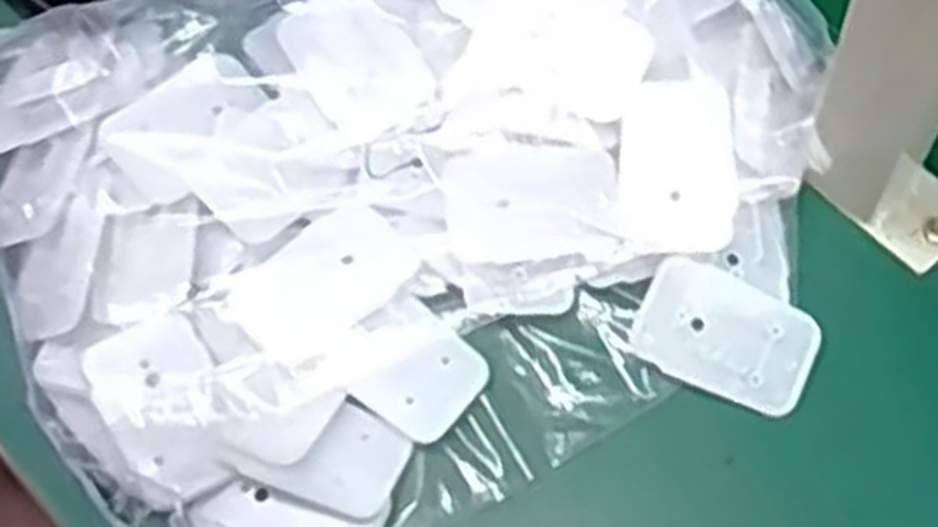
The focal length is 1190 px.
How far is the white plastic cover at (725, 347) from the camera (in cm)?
46.0
